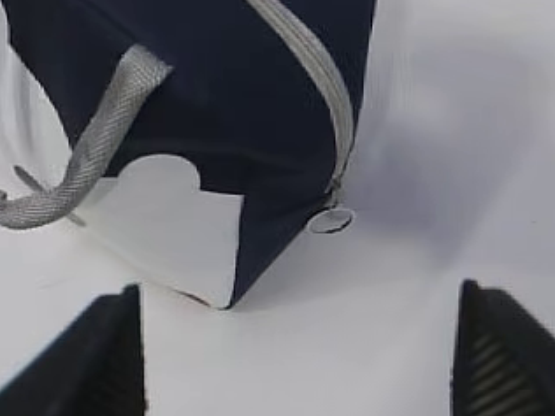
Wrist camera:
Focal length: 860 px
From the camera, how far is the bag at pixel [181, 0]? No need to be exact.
0.35 m
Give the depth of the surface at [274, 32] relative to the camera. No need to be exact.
0.37 m
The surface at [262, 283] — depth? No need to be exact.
0.54 m
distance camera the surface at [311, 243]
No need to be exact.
0.55 m
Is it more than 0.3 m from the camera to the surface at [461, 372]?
no
